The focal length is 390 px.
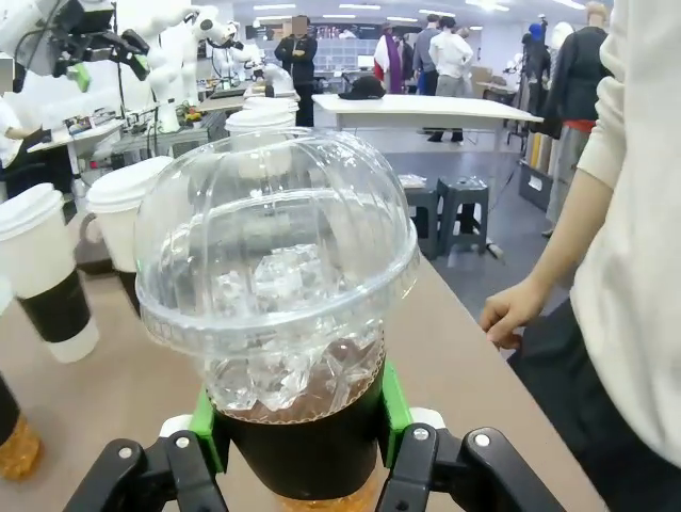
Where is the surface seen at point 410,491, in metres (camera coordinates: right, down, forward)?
(0.016, 0.053, 0.075)

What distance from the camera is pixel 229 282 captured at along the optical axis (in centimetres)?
8.3

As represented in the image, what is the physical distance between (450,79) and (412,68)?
3.544 ft

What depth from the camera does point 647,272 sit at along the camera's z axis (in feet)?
0.81

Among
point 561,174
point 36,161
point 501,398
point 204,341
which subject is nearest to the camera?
point 204,341

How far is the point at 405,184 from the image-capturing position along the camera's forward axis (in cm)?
210.8

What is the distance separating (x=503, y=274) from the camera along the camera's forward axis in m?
2.06

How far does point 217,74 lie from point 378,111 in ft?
12.46

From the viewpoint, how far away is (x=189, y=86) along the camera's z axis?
245.3cm

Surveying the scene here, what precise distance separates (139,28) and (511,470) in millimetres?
2361

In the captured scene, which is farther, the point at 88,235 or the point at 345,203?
the point at 88,235

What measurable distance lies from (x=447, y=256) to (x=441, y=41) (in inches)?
133.78

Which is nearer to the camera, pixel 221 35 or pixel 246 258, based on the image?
pixel 246 258

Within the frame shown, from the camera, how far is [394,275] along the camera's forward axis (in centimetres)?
9.1

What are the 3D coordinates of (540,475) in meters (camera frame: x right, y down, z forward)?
(0.148, 0.160, 0.224)

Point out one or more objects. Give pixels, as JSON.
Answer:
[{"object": "clear dome-lidded coffee cup", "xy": [280, 309]}]

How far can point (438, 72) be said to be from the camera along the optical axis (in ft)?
14.95

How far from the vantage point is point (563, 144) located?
2267mm
